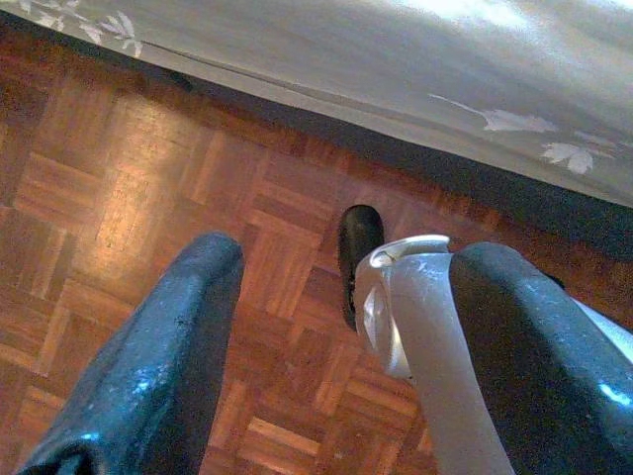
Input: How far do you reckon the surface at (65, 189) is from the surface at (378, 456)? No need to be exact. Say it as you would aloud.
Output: Seventy-one centimetres
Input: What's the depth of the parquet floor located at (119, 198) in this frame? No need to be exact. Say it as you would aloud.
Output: Sixty-eight centimetres
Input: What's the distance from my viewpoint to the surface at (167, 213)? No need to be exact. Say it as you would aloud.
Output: Sixty-seven centimetres
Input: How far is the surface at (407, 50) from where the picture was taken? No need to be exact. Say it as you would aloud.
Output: Twenty-six centimetres
